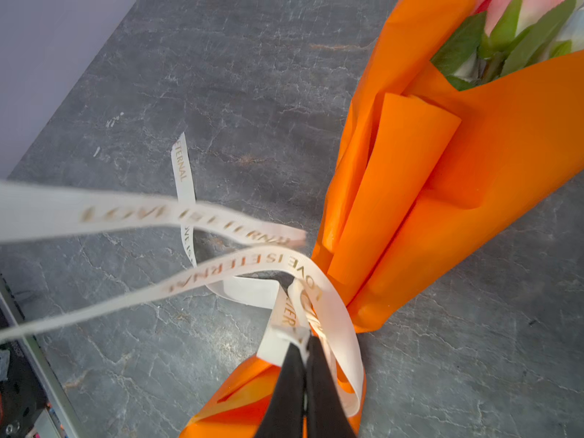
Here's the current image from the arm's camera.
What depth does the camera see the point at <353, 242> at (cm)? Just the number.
15.6
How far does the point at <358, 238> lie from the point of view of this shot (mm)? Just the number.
155
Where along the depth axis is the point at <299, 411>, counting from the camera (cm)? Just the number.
6.3
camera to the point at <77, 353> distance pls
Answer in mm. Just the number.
325
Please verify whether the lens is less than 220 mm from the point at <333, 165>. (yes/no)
no
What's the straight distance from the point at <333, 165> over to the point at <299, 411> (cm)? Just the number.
23.7
